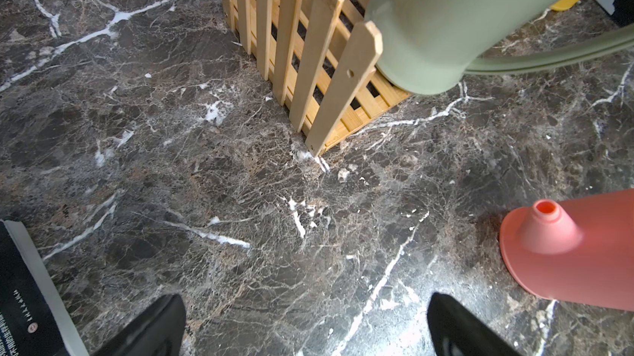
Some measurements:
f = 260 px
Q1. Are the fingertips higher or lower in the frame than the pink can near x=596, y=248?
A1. lower

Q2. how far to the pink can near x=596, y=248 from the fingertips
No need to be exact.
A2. approximately 26 cm

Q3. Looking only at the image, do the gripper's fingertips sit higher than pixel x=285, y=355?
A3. yes

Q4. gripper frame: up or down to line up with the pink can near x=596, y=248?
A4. down

